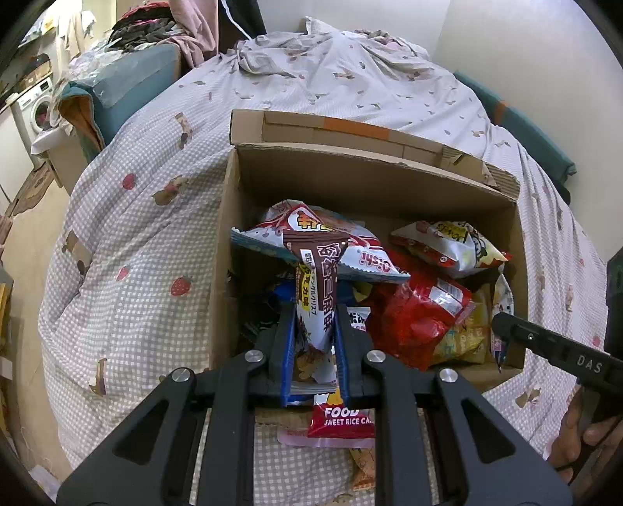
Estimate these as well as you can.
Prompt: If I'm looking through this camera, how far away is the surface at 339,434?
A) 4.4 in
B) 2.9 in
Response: A

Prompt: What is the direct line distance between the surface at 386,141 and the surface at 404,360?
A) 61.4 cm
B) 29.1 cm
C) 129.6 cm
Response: B

